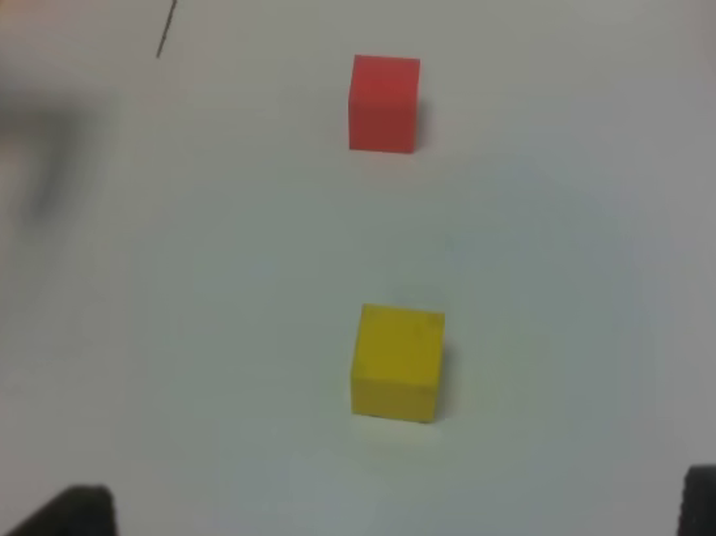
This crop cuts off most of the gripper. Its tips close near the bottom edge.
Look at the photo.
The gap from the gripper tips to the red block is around 39.4 cm.
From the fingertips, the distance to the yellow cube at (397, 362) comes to 24.2 cm.
